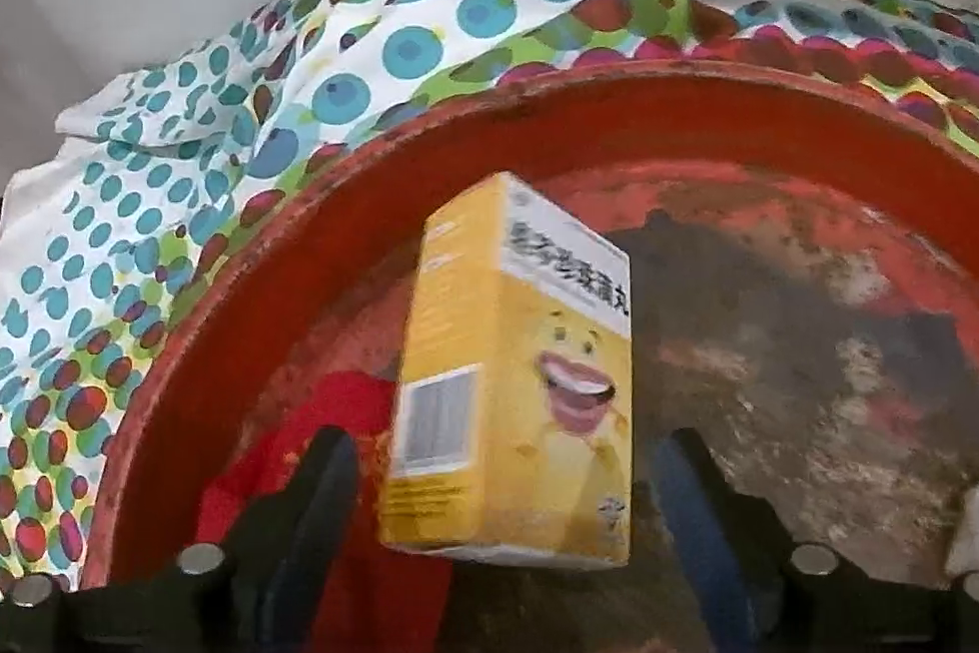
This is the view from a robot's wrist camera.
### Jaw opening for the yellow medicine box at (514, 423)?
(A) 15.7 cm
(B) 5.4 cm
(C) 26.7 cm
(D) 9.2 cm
(B) 5.4 cm

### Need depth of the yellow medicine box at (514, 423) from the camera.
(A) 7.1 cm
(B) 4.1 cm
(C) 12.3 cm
(C) 12.3 cm

